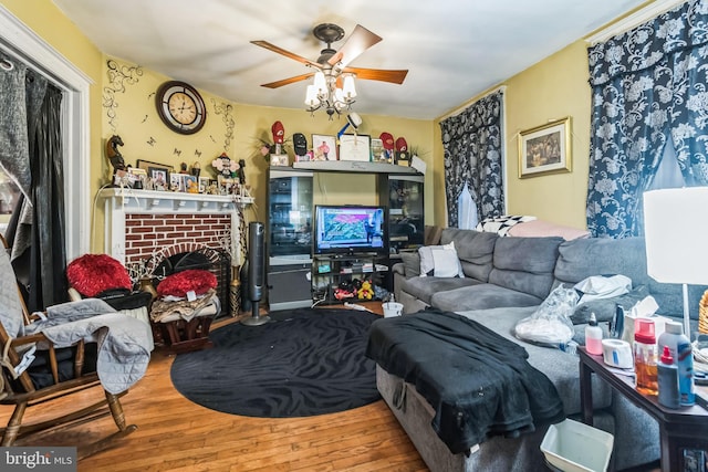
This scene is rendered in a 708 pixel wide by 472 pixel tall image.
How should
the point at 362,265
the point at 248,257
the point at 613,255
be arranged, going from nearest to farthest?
the point at 613,255 → the point at 248,257 → the point at 362,265

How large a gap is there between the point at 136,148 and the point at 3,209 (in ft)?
3.68

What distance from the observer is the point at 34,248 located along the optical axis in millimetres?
2176

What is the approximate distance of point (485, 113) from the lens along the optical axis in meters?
3.60

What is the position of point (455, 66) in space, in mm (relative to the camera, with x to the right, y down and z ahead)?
(976, -1632, 3105)

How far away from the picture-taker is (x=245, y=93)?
374cm

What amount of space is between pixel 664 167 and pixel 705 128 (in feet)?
1.08

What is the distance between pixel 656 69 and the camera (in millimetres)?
2086

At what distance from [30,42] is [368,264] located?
3534mm

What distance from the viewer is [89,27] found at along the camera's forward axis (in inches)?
95.0

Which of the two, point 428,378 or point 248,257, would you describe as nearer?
point 428,378

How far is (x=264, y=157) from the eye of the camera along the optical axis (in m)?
4.16

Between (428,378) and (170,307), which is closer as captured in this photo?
(428,378)

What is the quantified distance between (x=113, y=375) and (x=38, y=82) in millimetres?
2037

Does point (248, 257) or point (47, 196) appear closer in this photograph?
point (47, 196)

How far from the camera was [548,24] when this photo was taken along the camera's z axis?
2428 mm

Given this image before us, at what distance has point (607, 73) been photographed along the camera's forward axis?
2361mm

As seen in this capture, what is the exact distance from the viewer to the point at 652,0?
2125 millimetres

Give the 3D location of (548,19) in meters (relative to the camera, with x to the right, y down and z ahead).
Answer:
(1.42, -1.59, 2.36)

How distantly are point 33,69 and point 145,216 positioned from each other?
1.32 meters

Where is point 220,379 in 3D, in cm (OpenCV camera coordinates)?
(-91, 99, 221)

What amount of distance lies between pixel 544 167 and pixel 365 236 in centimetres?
217

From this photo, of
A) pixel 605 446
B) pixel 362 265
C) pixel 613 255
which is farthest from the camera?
pixel 362 265
